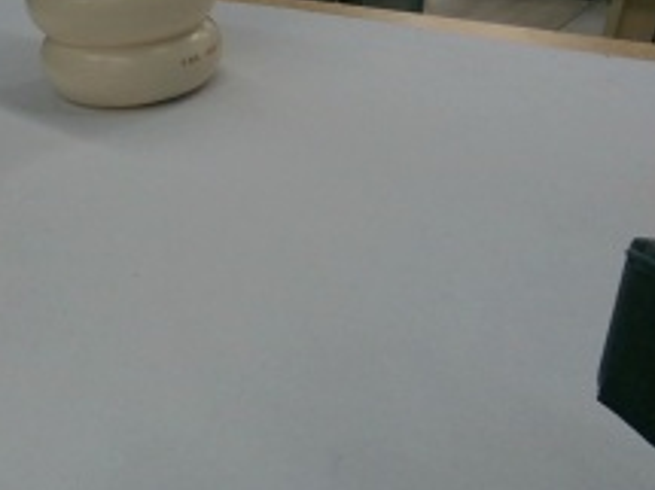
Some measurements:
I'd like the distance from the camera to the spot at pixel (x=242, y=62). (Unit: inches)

16.2 inches

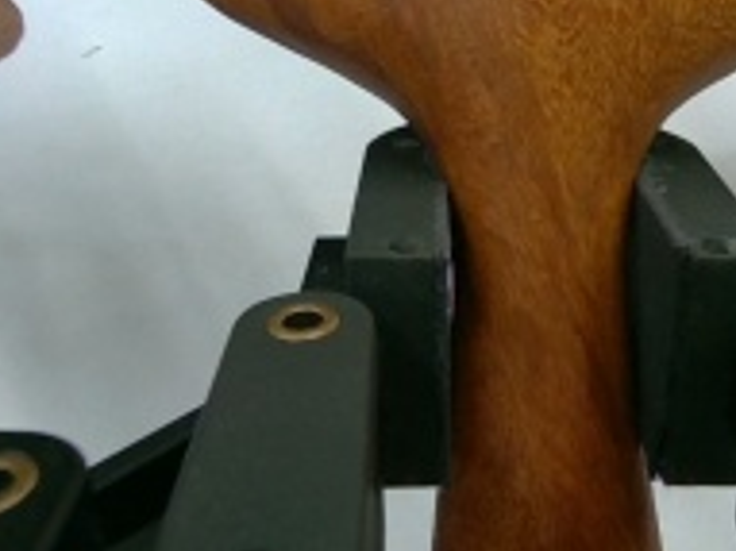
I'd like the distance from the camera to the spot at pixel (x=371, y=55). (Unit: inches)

3.3 inches

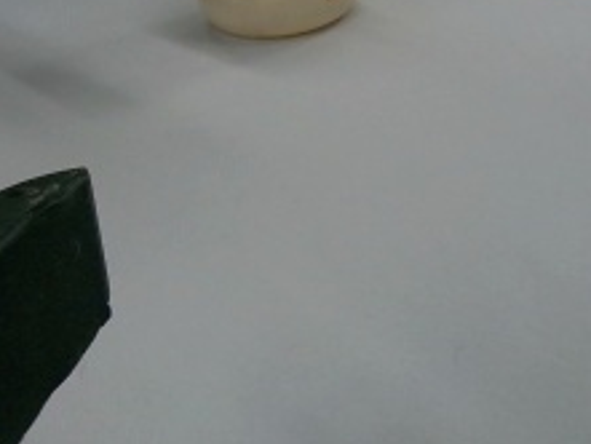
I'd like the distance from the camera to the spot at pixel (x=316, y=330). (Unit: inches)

6.9 inches

